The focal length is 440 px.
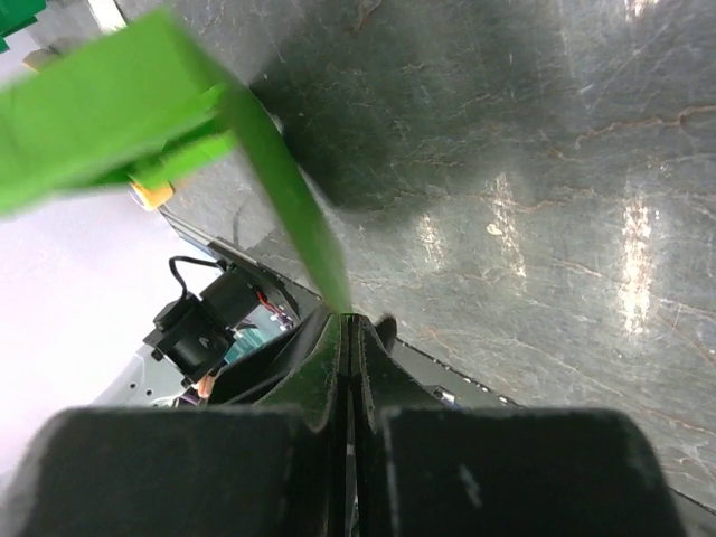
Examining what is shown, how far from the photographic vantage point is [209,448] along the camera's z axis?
0.107 ft

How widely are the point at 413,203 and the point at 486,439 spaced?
178mm

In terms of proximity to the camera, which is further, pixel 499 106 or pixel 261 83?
pixel 261 83

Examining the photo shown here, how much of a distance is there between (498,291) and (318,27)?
0.451 ft

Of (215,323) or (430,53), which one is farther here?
(215,323)

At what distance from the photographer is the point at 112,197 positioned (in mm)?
715

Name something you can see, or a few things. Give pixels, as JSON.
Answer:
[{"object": "paper box", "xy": [112, 112]}]

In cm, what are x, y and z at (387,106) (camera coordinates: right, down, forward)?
(1.2, -6.4, 17.1)

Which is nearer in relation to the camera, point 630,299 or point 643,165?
point 643,165

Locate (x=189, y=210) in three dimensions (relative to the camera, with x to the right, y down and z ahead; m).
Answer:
(-0.222, -0.078, 0.583)

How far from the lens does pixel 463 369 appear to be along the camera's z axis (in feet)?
0.99

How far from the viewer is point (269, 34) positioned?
0.19 metres

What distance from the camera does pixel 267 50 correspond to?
0.660ft

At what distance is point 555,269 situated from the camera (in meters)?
0.17

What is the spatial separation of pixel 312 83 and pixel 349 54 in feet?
0.11

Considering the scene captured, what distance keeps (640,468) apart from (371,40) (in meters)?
0.15

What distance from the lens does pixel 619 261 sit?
14.4 cm

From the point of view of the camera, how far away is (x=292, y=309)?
0.50 metres
